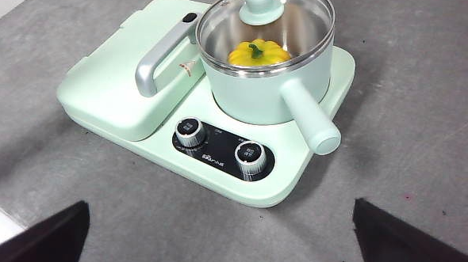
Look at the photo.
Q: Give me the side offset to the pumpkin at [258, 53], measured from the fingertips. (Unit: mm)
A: right 43
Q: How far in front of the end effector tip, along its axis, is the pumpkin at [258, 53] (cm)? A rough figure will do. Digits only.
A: 30
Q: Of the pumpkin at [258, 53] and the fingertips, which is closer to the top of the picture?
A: the pumpkin at [258, 53]
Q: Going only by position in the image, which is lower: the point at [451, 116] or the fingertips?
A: the fingertips
